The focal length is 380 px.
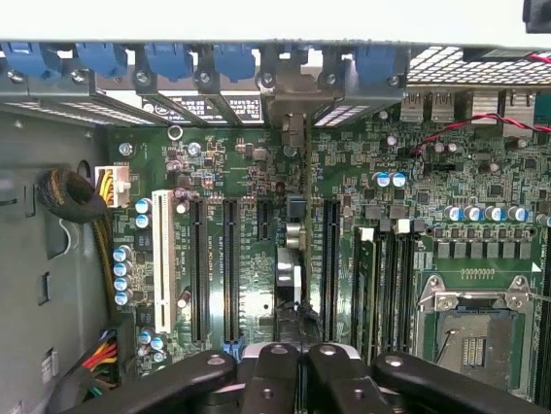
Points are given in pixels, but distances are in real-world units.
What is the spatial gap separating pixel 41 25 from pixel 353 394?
0.346ft

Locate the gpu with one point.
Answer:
[292,266]

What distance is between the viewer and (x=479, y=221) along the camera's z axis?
239 mm

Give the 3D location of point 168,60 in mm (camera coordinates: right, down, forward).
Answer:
(-31, -43, 111)

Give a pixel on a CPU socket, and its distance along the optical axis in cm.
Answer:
(475, 338), 24.6 cm

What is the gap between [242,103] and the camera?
0.149 metres

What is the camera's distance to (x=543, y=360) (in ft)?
0.816

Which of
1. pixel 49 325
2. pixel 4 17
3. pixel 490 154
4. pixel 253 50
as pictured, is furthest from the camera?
pixel 490 154

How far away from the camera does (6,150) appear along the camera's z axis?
15.2cm

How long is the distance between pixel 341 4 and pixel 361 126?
0.156 meters

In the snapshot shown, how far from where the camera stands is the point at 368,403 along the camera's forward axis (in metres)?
0.081

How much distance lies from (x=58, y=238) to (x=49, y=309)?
0.035 m

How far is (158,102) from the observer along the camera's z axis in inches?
5.58

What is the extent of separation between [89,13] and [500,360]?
288 mm

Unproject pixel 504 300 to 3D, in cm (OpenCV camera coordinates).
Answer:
(14.7, 6.0, 24.3)

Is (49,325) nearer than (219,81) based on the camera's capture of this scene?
No

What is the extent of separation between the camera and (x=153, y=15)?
8.0cm

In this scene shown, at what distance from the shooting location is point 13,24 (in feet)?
0.264

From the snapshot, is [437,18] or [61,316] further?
[61,316]
